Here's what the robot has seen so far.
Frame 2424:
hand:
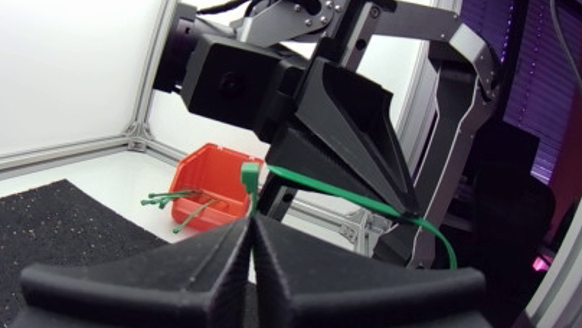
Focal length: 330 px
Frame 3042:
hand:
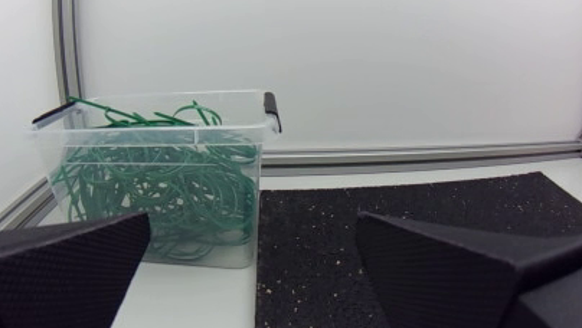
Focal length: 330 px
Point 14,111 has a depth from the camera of 37.7 centimeters.
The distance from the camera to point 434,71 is 60.4 centimeters.
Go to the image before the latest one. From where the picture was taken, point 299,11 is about 23.2 centimeters away.
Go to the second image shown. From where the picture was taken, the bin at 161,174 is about 29.9 centimeters away.
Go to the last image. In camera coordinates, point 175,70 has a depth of 56.1 centimeters.
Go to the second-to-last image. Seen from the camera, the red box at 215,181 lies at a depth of 77.0 centimeters.
